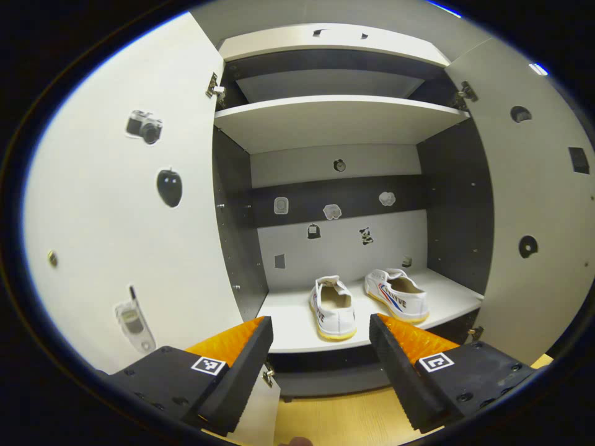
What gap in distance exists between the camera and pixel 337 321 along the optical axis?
0.892 ft

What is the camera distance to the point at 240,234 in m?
0.386

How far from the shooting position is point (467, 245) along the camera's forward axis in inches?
12.36

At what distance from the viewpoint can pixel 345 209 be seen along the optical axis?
1.699 feet

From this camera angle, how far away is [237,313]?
253mm

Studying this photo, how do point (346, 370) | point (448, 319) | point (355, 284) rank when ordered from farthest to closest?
1. point (355, 284)
2. point (346, 370)
3. point (448, 319)

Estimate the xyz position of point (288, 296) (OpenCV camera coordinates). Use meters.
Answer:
(-0.026, 0.215, 0.479)

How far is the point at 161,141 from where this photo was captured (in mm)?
134

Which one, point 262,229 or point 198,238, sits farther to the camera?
point 262,229

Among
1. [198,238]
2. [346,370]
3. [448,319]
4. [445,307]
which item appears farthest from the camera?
[346,370]

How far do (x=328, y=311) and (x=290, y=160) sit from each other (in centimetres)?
43.3

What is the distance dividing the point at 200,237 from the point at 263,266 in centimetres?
35.3

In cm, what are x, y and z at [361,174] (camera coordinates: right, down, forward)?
(17.4, -15.3, 50.9)

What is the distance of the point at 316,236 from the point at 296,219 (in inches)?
2.89

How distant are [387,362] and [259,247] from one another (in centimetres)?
46.9

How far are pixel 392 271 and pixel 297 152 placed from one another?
42.2 cm

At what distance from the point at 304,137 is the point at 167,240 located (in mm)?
402

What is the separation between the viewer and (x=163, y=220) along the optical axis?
144 mm

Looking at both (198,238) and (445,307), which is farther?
(445,307)

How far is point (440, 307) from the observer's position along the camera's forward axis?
279mm

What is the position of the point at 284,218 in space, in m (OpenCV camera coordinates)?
(-0.036, -0.014, 0.527)

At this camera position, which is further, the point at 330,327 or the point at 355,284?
the point at 355,284

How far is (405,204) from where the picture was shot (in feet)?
1.648
